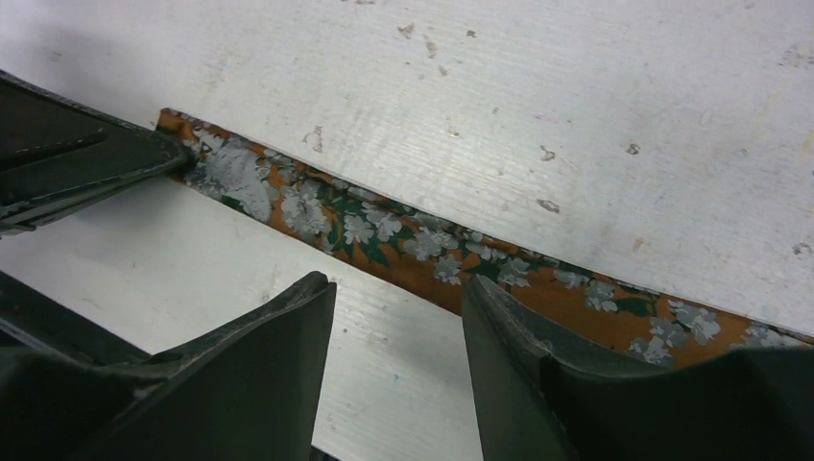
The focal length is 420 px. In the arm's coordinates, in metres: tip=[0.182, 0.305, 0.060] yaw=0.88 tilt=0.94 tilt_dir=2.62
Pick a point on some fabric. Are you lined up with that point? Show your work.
Fabric: pixel (408, 247)
Spot straight below the gripper: (420, 273)
Gap right in the picture ~ -0.005 m
Gap up in the picture ~ 0.013 m
Picture right, in the arm's axes = (cos(yaw), sin(yaw)) = (cos(0.88), sin(0.88)) = (0.637, 0.771)
Picture up, in the arm's axes = (-sin(yaw), cos(yaw)) = (-0.771, 0.637)
Move = gap right * picture right + gap up * picture up = -0.005 * (0.637, 0.771) + 0.013 * (-0.771, 0.637) = (-0.013, 0.004) m
Target = tip + move = (0.182, 0.305) + (-0.013, 0.004) = (0.169, 0.309) m
Length of the move = sqrt((-0.013)**2 + 0.004**2) = 0.014 m
Lined up (within 0.02 m)? 0.014 < 0.02, so yes
